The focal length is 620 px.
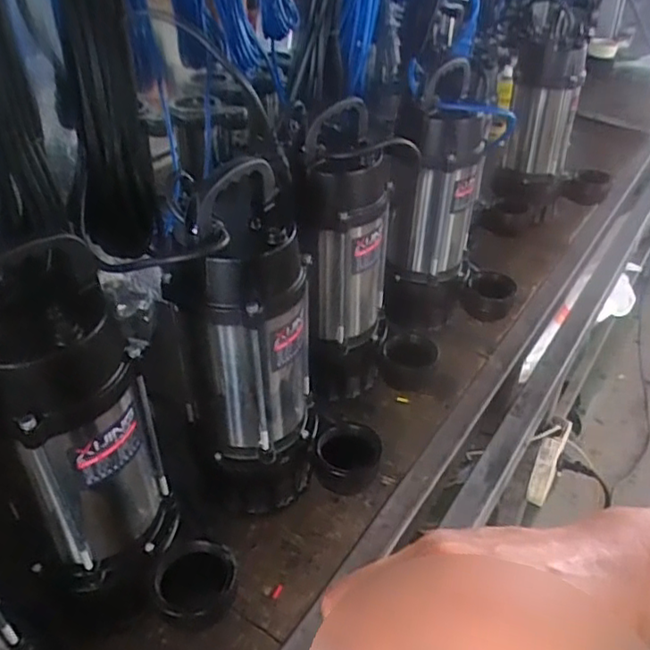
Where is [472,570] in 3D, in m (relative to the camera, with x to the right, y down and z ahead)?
(0.061, 0.101, 0.255)

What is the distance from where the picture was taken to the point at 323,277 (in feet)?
2.428

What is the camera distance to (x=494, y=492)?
29.30 inches

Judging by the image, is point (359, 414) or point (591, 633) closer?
point (591, 633)

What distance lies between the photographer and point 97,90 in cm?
55.6

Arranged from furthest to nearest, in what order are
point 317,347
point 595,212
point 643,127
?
point 643,127 > point 595,212 > point 317,347

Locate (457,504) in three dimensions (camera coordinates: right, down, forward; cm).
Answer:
(15.9, 21.6, 74.7)

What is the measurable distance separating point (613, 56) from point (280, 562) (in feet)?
7.279

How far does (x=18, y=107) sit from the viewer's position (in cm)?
48.7

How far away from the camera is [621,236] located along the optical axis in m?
1.458

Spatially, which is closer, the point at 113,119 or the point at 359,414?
the point at 113,119

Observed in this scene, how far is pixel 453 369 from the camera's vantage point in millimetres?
924

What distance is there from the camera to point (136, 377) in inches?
20.02

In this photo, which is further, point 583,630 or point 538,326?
point 538,326

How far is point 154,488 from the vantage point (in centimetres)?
59.4

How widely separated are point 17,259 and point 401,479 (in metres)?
0.514

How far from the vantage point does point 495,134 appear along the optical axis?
121.9 cm

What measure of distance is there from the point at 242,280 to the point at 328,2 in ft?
1.483

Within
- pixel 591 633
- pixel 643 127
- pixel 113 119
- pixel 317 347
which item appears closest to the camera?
pixel 591 633

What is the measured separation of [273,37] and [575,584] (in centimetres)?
126.8

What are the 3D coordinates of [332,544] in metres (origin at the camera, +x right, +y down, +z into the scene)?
(0.008, 0.243, 0.690)

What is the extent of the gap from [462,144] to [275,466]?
1.568 ft

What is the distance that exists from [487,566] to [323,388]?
0.598 m
